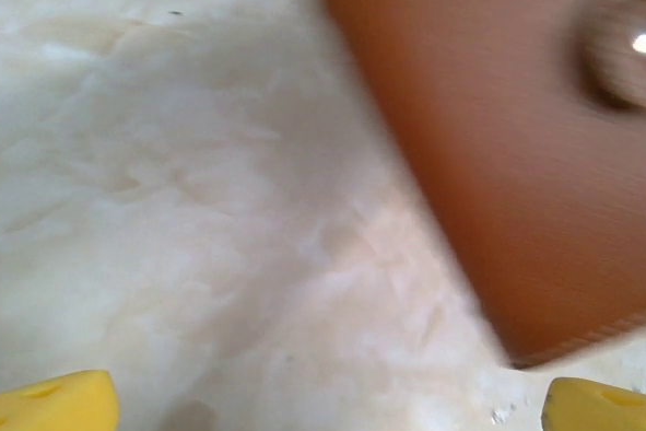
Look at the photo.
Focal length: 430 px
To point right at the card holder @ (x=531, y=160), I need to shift 3.7 centimeters right and 5.0 centimeters up.
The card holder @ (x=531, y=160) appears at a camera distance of 7.9 centimeters.
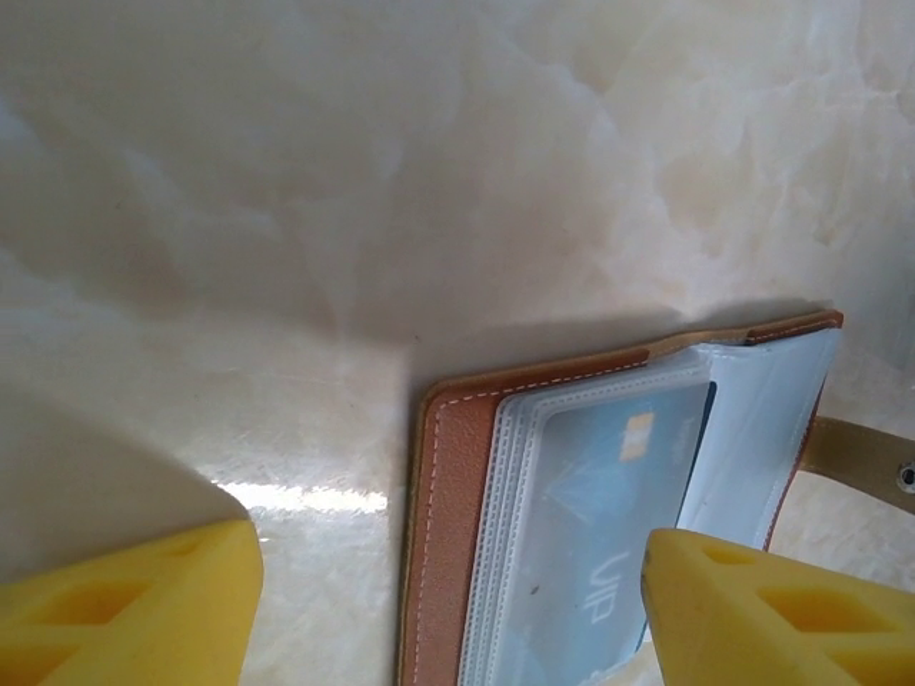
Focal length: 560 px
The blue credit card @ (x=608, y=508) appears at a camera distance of 12.8 centimeters.
